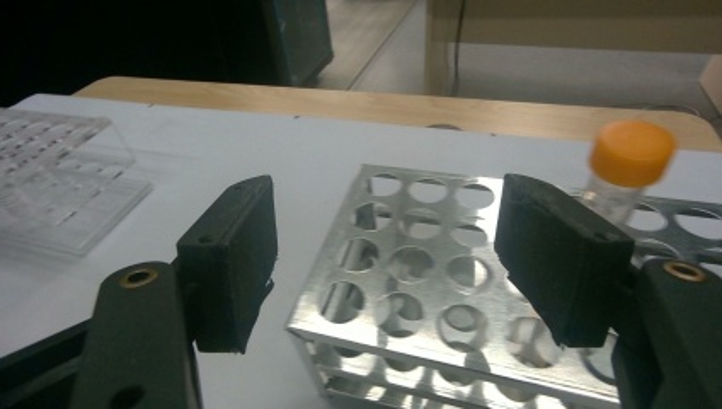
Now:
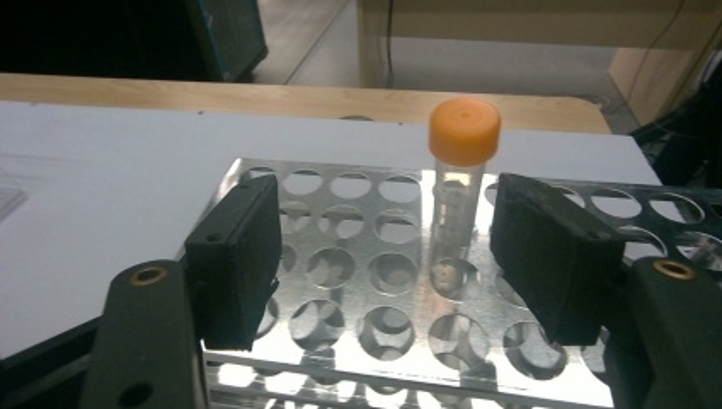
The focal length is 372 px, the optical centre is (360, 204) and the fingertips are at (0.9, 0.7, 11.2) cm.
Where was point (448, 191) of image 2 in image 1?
[604, 208]
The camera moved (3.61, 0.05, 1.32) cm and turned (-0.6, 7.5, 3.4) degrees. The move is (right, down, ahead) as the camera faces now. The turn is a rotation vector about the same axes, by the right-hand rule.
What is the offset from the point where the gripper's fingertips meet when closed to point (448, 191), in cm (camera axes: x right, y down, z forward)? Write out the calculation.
Same point in image 1: (604, 208)
Lens distortion: small
With the camera's turn undone = (604, 208) rotated by (0.6, -7.5, -3.4) degrees = (539, 192)
Shift in x = 539 - 448 = 91 px
Pixels from centre = 539 - 360 = 179 px
Depth = (focal length * move right - pixels from centre * move ahead) / shift = (372 * 3.61 - 179 * 1.32) / 91 = (1342.92 - 236.28) / 91 = 1106.64 / 91 = 12.2 cm
Right of the camera = (x - centre x) * depth / focal length = (448 - 360) * 12.2 / 372 = 2.9 cm
Down from the camera = (y - centre y) * depth / focal length = (191 - 204) * 12.2 / 372 = -0.4 cm
From the fingertips = (right, down, depth) - fingertips = (2.9, -0.4, 12.2) - (0.9, 0.7, 11.2) = (2.0, -1.1, 1.0) cm
Is that point where the fingertips would close? maybe
